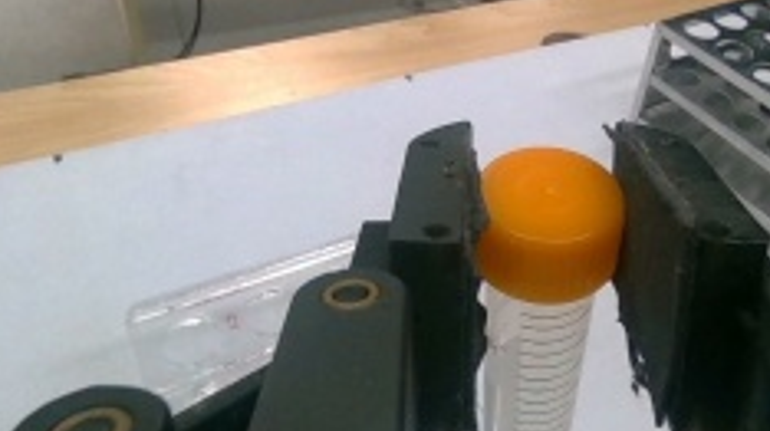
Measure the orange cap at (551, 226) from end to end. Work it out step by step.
Real size ≈ 2.0 cm
Edges: (545, 302), (559, 148)
Size in the image = √((559 - 545)² + (302 - 148)²) = 155 px
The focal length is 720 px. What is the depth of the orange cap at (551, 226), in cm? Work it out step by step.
Distance from the camera = focal length · real size / size in the image = 720 · 2.0 / 155 = 9.3 cm
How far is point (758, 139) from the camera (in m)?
0.357
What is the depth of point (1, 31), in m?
1.670
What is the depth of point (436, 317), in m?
0.076
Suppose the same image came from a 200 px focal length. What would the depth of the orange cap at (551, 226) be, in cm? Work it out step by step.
Distance from the camera = focal length · real size / size in the image = 200 · 2.0 / 155 = 2.6 cm
